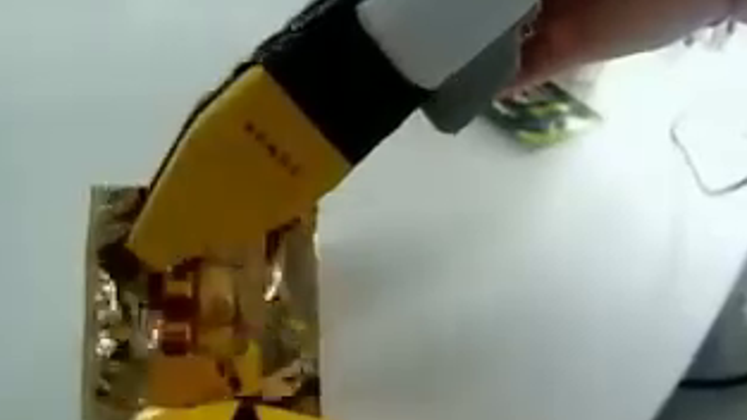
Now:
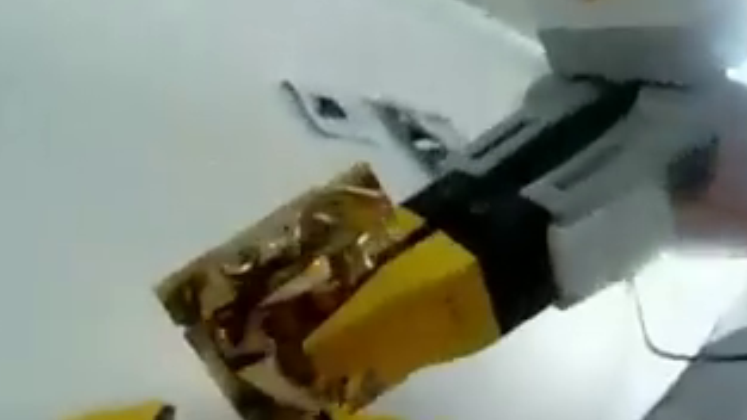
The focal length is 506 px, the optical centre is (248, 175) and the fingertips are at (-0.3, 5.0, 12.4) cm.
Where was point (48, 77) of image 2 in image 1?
[30, 111]
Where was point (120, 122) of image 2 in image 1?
[110, 134]
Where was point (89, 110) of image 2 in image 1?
[77, 131]
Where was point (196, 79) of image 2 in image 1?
[181, 70]
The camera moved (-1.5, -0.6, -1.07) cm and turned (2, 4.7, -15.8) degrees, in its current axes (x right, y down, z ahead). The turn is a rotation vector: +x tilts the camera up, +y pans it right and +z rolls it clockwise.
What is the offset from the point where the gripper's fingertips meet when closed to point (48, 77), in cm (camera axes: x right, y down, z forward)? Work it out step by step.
Match in image 1: (30, 111)
Lens distortion: noticeable, but triangulation still works here
With the camera's turn undone = (30, 111) rotated by (-2, -4.7, 15.8) degrees = (5, 62)
Disparity in x = 5 - 48 = -43 px
Pixels from centre = 5 - 248 = -243 px
Depth = (focal length * move right - pixels from centre * move ahead) / disparity = (506 * (-1.5) - (-243) * (-1.07)) / (-43) = (-759 - 260.01) / (-43) = -1019.01 / (-43) = 23.7 cm
Right of the camera ≈ -10.1 cm
Down from the camera ≈ -4.9 cm
Offset = (right, down, depth) - fingertips = (-10.1, -4.9, 23.7) - (-0.3, 5.0, 12.4) = (-9.8, -9.9, 11.3) cm
Would closing now pinch that exact spot? no
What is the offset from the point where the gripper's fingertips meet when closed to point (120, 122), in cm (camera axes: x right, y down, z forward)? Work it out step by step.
Match in image 1: (110, 134)
Lens distortion: small
With the camera's turn undone = (110, 134) rotated by (-2, -4.7, 15.8) degrees = (80, 108)
Disparity in x = 80 - 120 = -40 px
Pixels from centre = 80 - 248 = -168 px
Depth = (focal length * move right - pixels from centre * move ahead) / disparity = (506 * (-1.5) - (-168) * (-1.07)) / (-40) = (-759 - 179.76) / (-40) = -938.76 / (-40) = 23.5 cm
Right of the camera ≈ -6.1 cm
Down from the camera ≈ -2.5 cm
Offset = (right, down, depth) - fingertips = (-6.1, -2.5, 23.5) - (-0.3, 5.0, 12.4) = (-5.8, -7.5, 11.1) cm
Would closing now pinch that exact spot? no
